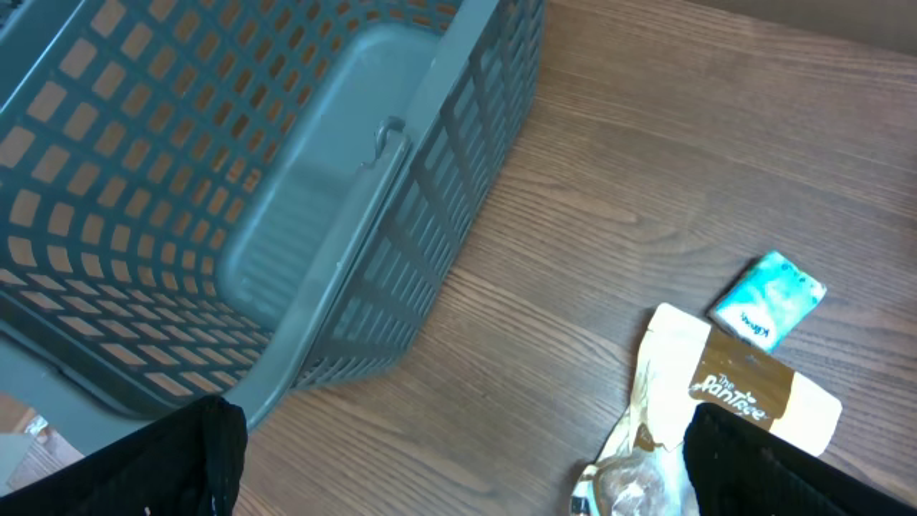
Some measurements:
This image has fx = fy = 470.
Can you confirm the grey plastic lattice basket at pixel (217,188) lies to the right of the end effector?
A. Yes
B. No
B. No
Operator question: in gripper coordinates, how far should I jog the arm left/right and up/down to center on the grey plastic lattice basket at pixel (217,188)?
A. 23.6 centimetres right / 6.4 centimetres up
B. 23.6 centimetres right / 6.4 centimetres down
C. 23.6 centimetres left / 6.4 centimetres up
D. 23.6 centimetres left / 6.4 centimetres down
D. 23.6 centimetres left / 6.4 centimetres down
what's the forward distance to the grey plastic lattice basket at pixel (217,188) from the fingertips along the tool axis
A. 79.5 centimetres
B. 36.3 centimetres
B. 36.3 centimetres
